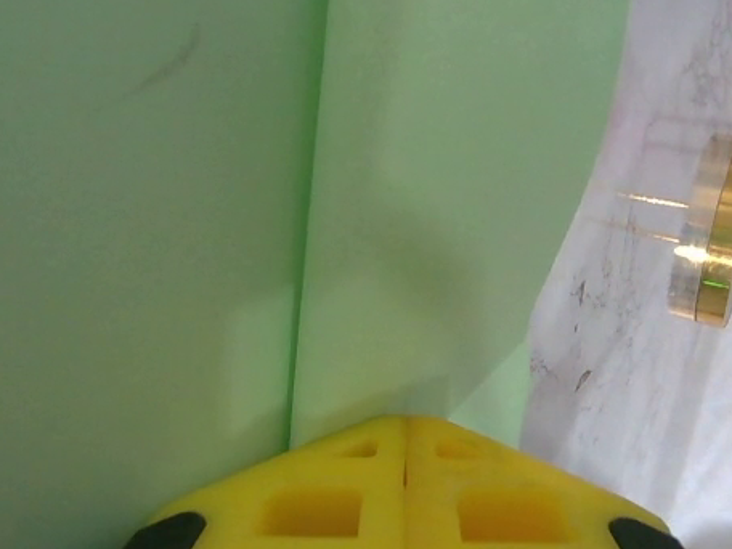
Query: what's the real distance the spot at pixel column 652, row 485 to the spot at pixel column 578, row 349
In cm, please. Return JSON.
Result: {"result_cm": 40.0}
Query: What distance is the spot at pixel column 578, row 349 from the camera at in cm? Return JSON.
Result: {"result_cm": 19.6}
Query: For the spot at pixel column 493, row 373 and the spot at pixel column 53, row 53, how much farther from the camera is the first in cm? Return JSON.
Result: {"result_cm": 5.9}
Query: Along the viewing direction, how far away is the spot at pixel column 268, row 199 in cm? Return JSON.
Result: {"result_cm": 6.8}
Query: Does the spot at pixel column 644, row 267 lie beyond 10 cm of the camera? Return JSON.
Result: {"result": true}
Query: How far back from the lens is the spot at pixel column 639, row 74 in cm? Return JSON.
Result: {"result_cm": 18.0}
